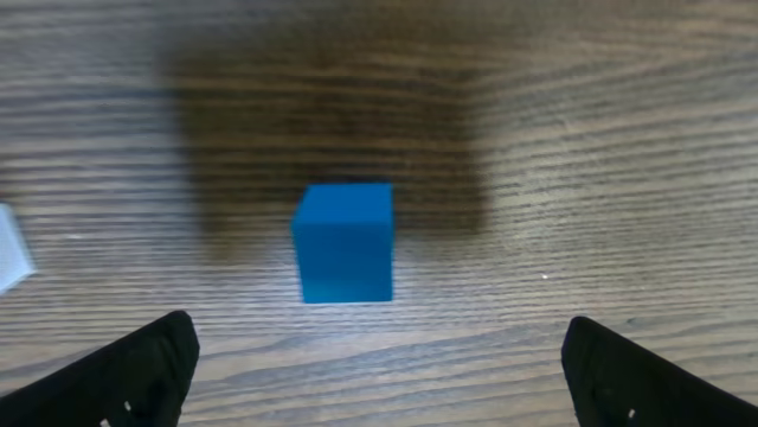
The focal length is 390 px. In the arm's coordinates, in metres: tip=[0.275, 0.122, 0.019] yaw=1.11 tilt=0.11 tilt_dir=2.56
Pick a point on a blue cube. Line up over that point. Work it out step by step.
Blue cube: pixel (345, 241)
Spot straight below the gripper: (378, 314)
Offset right in the picture ≈ -0.009 m
Offset up in the picture ≈ 0.022 m
Picture right, in the arm's axes = (cos(yaw), sin(yaw)) = (cos(1.11), sin(1.11)) = (0.445, 0.896)
Picture up, in the arm's axes = (-sin(yaw), cos(yaw)) = (-0.896, 0.445)
Move = offset right · picture right + offset up · picture up = -0.009 · (0.445, 0.896) + 0.022 · (-0.896, 0.445) = (-0.024, 0.002) m
Goal = tip + move = (0.275, 0.122) + (-0.024, 0.002) = (0.251, 0.124) m
Distance to move = √((-0.024)² + 0.002²) = 0.024 m
Already lined up (within 0.02 m)? 0.024 ≥ 0.02, so no
